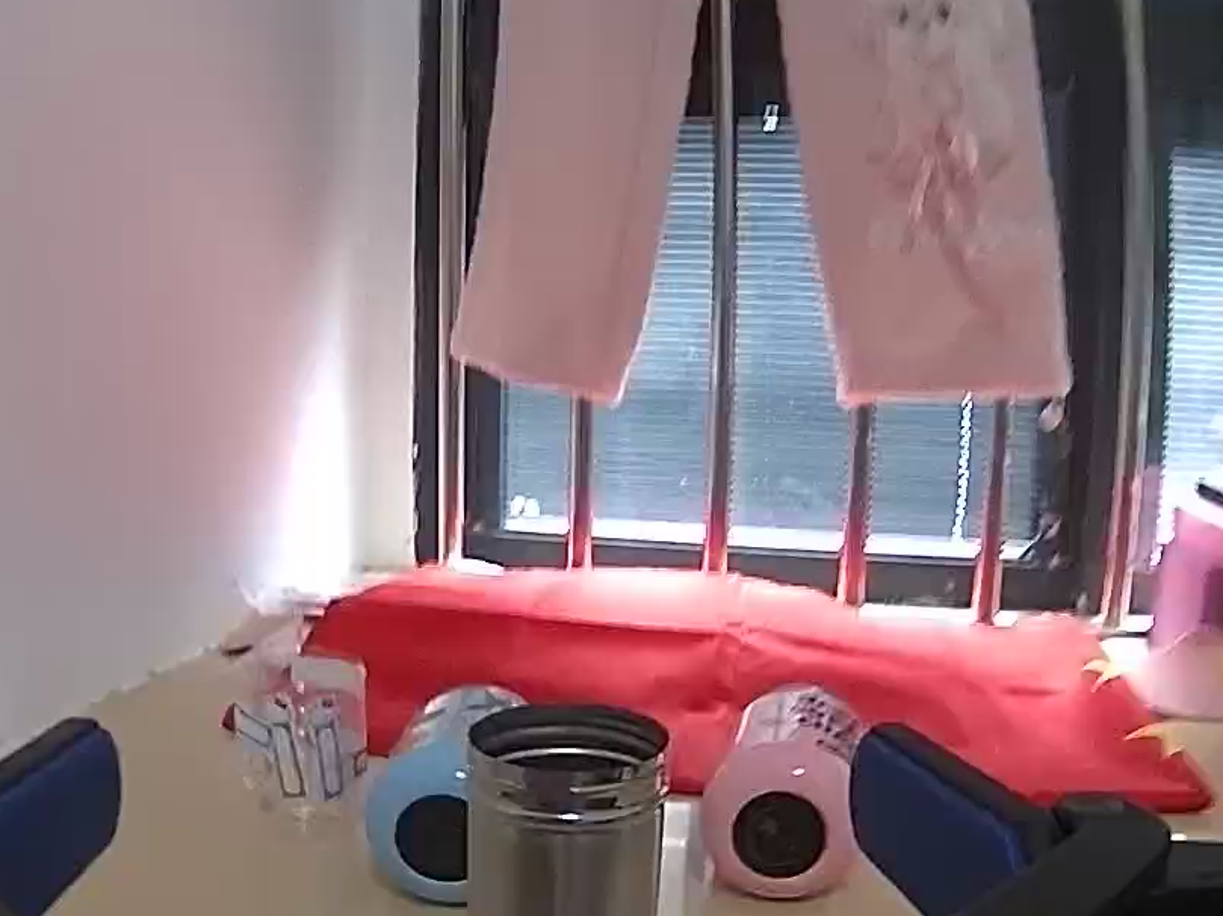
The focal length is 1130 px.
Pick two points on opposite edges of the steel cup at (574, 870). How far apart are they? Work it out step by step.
Physical span ≈ 6.1 cm
Endpoints: (466, 869), (659, 872)
Apparent span = sqrt((659 - 466)^2 + (872 - 869)^2) = 193 px
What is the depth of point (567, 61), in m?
0.939
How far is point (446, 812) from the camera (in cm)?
49.1
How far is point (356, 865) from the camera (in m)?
0.544
